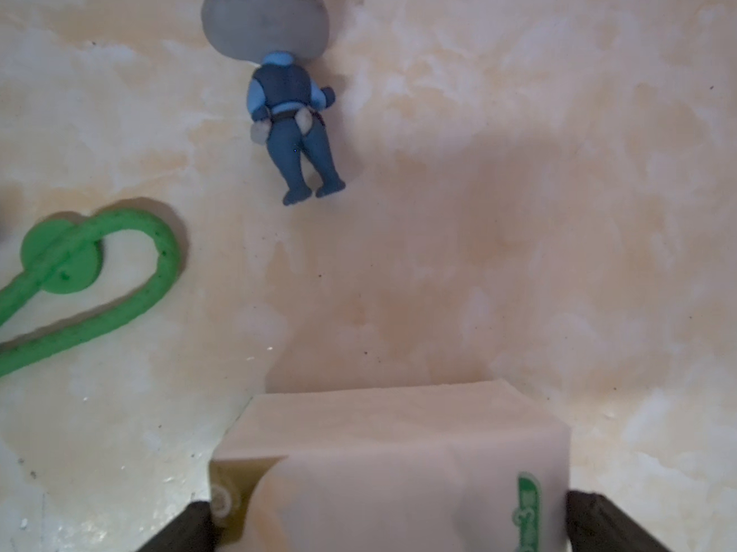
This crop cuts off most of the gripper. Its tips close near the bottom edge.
**Would moving the gripper 3 cm in its pointing direction leave it still before the small toy keychain at (265,23)? Write 1 for yes and 0 for no.**
1

**With respect to the gripper, is the small toy keychain at (265,23) located on the left or on the right?**
left

**up or down in the cam view to aim at the small toy keychain at (265,23)**
up

